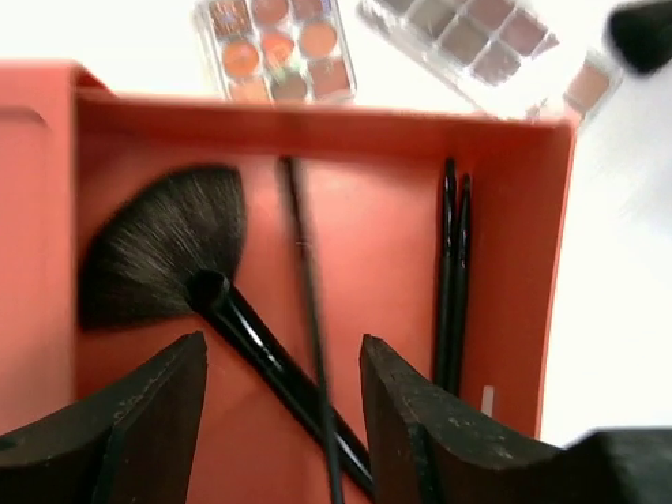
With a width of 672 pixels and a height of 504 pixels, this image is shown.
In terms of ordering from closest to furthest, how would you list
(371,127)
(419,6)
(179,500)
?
(179,500) < (371,127) < (419,6)

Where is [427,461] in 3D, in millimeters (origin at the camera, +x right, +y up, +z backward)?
(12, -27, -69)

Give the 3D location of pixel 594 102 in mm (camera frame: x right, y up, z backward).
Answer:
(133, 77, -286)

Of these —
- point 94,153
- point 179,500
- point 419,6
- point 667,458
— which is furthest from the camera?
point 419,6

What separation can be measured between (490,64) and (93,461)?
271mm

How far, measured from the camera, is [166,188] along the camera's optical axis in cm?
18.8

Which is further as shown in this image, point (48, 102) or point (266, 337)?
point (266, 337)

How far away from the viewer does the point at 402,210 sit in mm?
208

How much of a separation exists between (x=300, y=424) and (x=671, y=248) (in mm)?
222

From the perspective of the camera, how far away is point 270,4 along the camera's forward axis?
27.7cm

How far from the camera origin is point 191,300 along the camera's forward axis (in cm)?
19.2

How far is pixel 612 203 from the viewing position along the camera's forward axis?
0.949ft

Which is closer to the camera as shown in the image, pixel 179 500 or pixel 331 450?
pixel 179 500

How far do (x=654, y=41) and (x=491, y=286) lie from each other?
182mm

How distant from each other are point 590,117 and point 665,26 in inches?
2.14

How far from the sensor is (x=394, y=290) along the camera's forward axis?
208 millimetres

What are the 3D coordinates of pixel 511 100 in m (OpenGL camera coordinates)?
(0.090, 0.078, -0.284)

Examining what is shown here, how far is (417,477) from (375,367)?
0.044 meters

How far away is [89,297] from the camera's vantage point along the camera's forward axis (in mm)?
189

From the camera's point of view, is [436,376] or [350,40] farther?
[350,40]

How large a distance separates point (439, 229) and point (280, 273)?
6.4 cm

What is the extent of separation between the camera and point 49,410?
0.134 m

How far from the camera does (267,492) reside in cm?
20.1
